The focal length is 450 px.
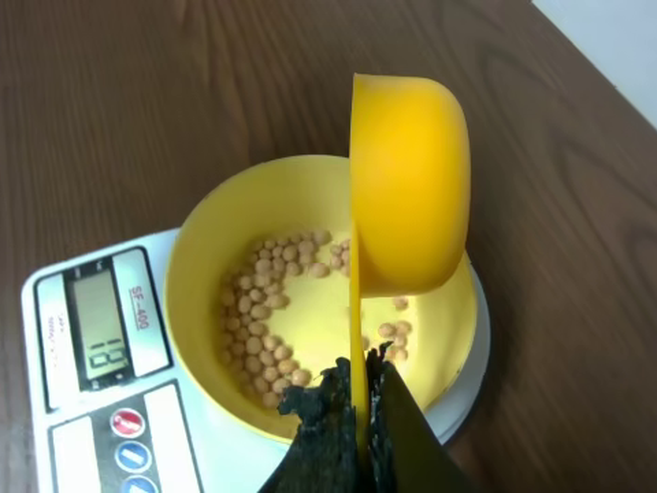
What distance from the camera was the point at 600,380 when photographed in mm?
255

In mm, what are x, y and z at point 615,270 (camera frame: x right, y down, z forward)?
(197, 16, 295)

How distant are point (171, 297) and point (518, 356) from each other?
196 millimetres

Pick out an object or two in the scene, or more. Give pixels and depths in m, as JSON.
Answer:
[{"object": "pale-yellow bowl", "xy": [210, 274], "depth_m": 0.193}, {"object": "bright yellow scoop", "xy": [408, 185], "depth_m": 0.107}, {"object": "white scale", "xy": [93, 397], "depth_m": 0.201}]

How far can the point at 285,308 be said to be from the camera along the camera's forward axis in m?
0.208

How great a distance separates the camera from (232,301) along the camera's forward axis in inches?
7.90

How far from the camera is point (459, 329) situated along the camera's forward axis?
0.563 ft

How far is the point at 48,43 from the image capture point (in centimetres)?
33.0

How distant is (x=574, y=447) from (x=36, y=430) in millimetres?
263

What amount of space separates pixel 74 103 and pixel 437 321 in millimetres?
278

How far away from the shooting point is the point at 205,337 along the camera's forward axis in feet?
0.599

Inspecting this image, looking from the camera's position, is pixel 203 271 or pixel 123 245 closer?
pixel 203 271

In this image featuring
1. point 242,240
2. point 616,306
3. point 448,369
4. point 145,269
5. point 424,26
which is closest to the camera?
point 448,369

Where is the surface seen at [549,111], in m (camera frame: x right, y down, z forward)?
(0.188, -0.115, 0.367)

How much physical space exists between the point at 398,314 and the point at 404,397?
0.450ft

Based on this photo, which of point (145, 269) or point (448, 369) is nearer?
point (448, 369)

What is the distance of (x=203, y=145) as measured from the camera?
0.989 feet

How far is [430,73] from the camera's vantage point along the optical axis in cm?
37.0
